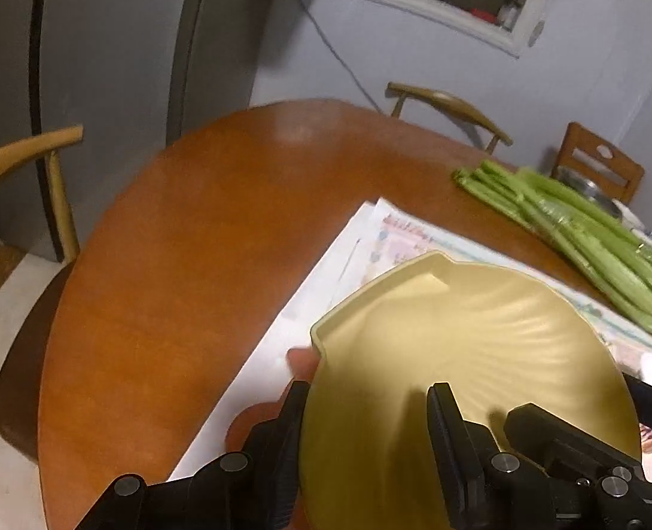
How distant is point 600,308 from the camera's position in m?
0.38

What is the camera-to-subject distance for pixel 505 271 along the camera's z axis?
0.16 m

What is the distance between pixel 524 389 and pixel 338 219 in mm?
264

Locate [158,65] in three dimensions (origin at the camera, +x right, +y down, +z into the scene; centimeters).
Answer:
(-37.9, -43.9, 66.7)

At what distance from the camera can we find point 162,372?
204mm

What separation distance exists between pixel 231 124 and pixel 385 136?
0.26 metres

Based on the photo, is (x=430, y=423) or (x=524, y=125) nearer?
(x=430, y=423)

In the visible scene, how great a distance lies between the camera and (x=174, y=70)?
0.69m

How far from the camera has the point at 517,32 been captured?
3.405ft

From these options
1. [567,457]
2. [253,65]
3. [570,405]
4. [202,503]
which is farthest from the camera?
[253,65]

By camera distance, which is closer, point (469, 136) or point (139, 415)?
point (139, 415)

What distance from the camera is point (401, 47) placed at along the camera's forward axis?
3.841ft

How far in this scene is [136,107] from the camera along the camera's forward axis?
2.405 feet

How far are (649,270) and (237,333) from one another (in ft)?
1.73

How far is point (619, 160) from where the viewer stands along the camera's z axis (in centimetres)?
105.9

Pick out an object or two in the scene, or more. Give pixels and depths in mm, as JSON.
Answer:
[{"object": "yellow shell-ribbed plate", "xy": [442, 341], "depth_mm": 143}, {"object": "round wooden table", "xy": [173, 258], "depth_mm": 276}]

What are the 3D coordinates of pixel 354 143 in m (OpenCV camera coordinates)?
(0.039, -0.184, 0.536)

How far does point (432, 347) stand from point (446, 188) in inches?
16.19
